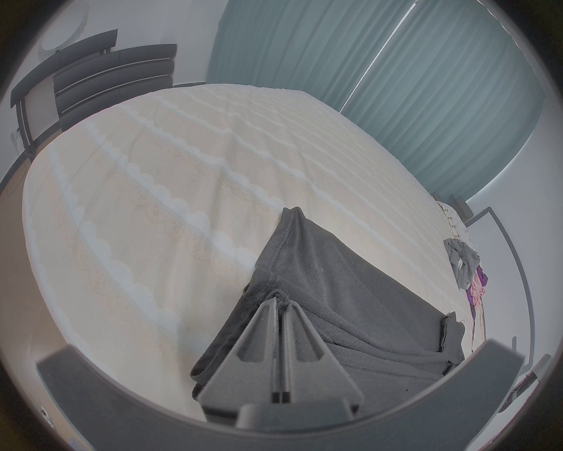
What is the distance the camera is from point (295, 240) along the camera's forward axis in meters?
0.154

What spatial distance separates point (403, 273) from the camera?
21.7 cm

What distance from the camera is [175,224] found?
12.0cm

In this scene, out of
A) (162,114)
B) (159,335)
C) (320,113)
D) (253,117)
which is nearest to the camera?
(159,335)

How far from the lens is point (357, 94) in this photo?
966mm

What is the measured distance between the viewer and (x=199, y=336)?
86 millimetres

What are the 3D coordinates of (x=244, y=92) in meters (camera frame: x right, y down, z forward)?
(-0.119, -0.448, 0.400)

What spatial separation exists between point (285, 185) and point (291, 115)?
1.107 feet

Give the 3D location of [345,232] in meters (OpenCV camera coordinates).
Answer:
(0.093, 0.009, 0.206)

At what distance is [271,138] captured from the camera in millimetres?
265

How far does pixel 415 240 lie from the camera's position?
12.08 inches

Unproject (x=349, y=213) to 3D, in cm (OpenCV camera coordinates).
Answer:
(11.4, -2.1, 23.5)

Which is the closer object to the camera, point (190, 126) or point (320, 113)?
point (190, 126)

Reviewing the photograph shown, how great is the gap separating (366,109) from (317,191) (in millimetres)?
1441

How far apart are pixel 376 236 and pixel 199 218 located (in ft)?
0.863

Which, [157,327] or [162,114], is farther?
[162,114]

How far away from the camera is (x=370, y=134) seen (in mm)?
1147

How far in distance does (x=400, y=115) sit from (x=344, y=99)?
20.32 inches

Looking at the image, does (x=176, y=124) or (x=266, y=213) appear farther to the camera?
(x=176, y=124)

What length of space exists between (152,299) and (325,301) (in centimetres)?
14.2

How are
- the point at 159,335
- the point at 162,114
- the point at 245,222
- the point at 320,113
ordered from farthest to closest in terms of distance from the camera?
1. the point at 320,113
2. the point at 162,114
3. the point at 245,222
4. the point at 159,335

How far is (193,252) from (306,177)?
19.3 cm

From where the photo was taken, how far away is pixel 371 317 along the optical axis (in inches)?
5.58
